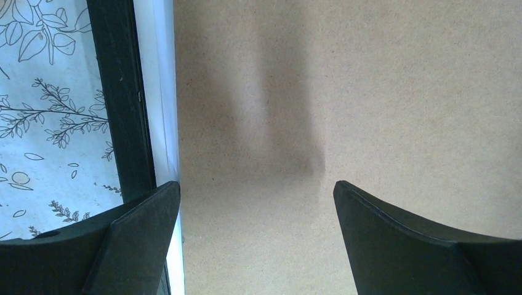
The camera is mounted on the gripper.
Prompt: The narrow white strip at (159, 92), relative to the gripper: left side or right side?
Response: Left.

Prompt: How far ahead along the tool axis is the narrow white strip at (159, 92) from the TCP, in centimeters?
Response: 2.5 centimeters.

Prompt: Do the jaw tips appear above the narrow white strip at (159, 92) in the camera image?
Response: No.

